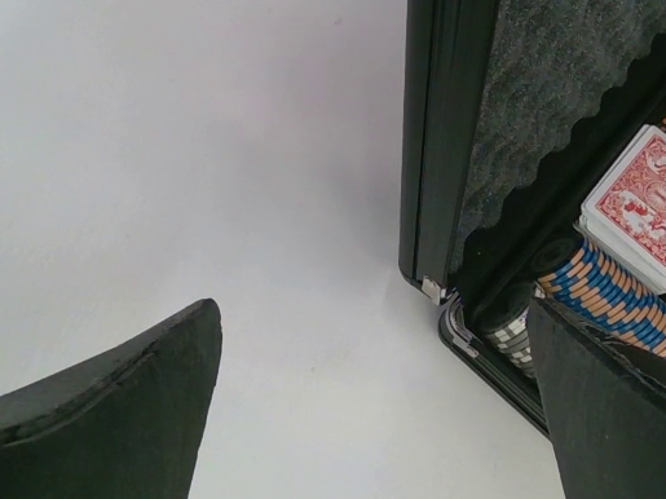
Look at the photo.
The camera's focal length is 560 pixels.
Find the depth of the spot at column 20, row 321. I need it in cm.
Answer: 28.9 cm.
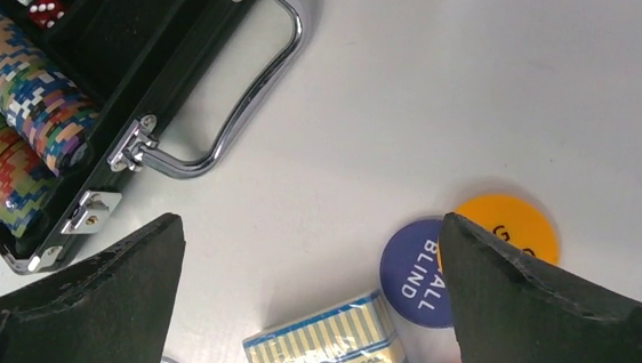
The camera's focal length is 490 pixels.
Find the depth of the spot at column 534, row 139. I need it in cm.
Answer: 21.1 cm.
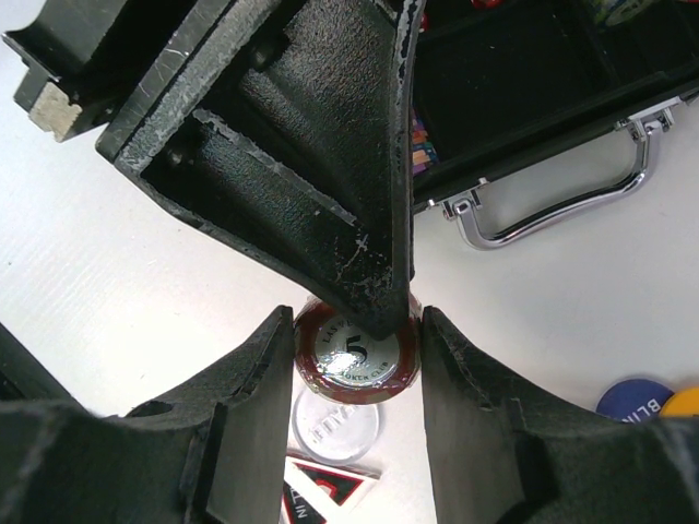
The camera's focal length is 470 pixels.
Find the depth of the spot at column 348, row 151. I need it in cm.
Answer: 10.7 cm.
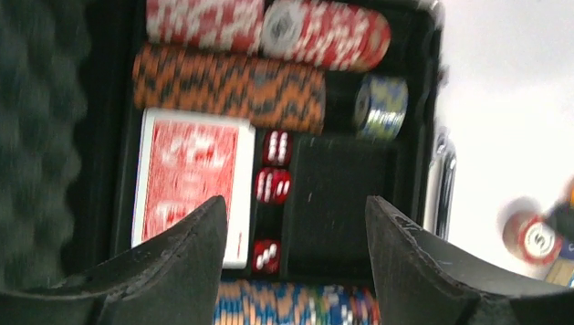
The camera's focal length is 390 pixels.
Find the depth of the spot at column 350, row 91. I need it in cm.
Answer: 27.6 cm.
